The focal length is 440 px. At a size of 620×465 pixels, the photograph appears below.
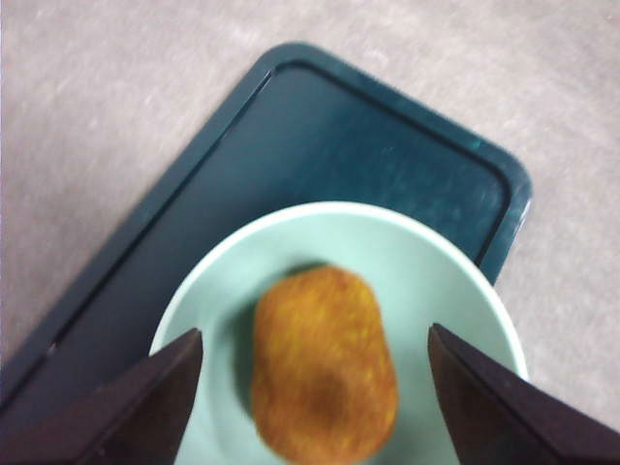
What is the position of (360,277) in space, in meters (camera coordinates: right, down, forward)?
(0.018, 0.018, 0.178)

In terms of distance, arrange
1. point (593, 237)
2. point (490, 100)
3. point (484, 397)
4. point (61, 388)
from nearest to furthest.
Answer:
point (484, 397) < point (61, 388) < point (593, 237) < point (490, 100)

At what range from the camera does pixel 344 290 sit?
167 mm

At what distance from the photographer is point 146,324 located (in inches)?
7.75

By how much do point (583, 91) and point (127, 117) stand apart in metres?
0.26

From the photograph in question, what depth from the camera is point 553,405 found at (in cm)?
8.0

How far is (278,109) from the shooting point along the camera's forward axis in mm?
241

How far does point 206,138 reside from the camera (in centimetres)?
23.0

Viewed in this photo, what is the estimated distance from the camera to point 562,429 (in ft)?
0.24

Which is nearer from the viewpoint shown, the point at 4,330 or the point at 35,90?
the point at 4,330

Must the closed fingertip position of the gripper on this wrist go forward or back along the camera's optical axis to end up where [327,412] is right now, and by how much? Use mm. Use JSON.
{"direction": "forward", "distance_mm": 23}

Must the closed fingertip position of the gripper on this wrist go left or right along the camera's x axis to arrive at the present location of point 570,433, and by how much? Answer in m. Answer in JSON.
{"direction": "right", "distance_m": 0.040}

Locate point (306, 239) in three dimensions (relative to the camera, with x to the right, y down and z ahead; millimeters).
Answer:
(-4, 3, 176)

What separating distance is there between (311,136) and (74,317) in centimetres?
14.3

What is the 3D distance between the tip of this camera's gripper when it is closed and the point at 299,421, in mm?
40

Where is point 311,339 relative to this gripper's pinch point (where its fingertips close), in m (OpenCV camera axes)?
(-0.003, 0.008, 0.031)

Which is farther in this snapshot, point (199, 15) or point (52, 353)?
point (199, 15)

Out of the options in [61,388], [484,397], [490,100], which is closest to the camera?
[484,397]

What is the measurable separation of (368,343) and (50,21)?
25.2 cm

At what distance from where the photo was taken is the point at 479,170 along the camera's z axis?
23.5cm

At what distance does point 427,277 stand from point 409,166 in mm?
81

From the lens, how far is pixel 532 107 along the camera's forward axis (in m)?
0.26

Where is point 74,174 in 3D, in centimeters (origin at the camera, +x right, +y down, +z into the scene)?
(-12.1, -2.9, 22.0)

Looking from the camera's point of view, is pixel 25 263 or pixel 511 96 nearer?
pixel 25 263

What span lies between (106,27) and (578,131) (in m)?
0.28

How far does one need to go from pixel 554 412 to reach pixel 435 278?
9.3 centimetres

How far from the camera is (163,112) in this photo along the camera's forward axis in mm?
237
